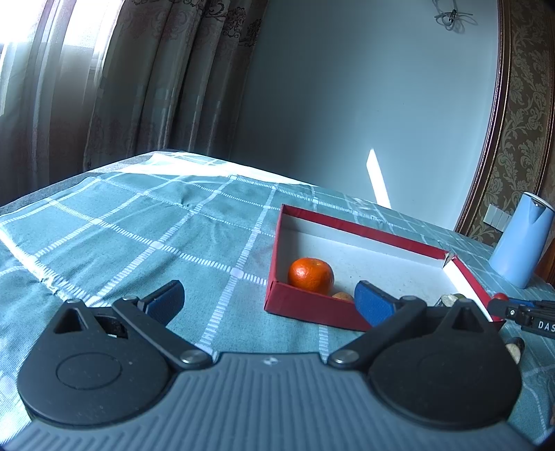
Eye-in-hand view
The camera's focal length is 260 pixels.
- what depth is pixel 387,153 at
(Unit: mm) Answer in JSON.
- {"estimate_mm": 1079}
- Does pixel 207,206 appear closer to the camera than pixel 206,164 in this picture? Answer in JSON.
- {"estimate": true}
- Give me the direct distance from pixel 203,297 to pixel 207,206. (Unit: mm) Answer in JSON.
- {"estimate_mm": 194}
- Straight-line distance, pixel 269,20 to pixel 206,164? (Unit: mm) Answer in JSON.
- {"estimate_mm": 1065}
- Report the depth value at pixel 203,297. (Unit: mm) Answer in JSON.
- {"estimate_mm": 205}
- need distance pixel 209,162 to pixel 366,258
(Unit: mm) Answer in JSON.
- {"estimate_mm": 459}
